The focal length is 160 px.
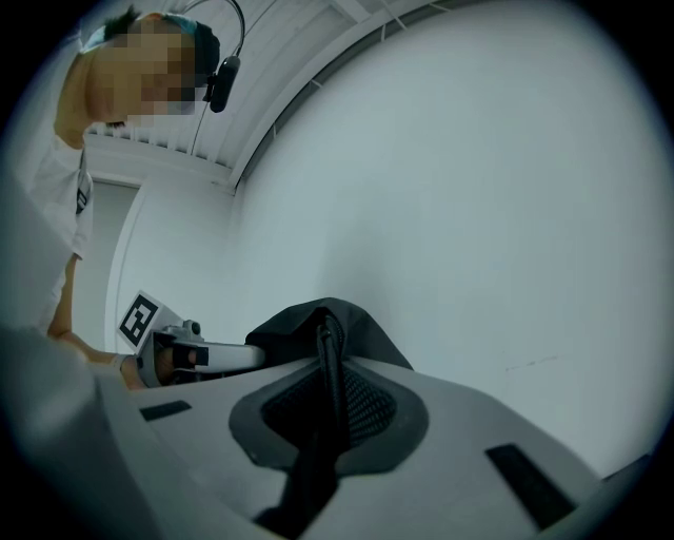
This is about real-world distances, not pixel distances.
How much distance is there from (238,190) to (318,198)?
55.01 inches

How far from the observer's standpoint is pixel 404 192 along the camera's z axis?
32.3 centimetres

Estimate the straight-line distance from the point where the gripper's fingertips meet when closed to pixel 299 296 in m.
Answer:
0.44

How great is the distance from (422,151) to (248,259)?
1.02 metres

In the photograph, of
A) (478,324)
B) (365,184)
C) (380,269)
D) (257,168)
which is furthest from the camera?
(257,168)

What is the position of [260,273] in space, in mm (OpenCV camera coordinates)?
(-395, 14, 765)

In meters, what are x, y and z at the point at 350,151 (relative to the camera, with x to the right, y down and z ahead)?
(0.041, -0.404, 0.462)

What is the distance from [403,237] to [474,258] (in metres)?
0.14

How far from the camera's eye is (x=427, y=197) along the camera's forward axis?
0.29 m

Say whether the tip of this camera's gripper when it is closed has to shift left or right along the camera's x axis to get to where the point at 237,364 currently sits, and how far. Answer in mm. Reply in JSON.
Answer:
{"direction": "left", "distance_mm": 92}

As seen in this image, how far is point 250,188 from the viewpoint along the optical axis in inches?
48.78

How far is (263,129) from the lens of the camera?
3.218 ft

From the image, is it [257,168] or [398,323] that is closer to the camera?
[398,323]

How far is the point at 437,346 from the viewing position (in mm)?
244

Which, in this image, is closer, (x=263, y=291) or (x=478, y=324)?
(x=478, y=324)

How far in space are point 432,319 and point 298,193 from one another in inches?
25.93

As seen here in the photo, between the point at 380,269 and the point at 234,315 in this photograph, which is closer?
the point at 380,269

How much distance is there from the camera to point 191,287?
3.211 ft

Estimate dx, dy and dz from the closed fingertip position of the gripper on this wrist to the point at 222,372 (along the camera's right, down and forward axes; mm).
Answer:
(-108, 49, 16)

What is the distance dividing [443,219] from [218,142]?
6.444 ft

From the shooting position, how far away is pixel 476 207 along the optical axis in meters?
0.22

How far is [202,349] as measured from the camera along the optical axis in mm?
118

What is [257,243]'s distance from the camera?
856 millimetres

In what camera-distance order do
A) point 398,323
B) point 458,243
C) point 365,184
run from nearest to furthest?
point 458,243, point 398,323, point 365,184

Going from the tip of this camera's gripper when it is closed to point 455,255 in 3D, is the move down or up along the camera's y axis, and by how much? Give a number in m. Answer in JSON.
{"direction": "up", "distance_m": 0.080}

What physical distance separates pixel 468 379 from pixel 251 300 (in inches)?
36.63

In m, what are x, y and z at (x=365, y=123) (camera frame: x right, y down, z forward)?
(0.096, -0.507, 0.429)
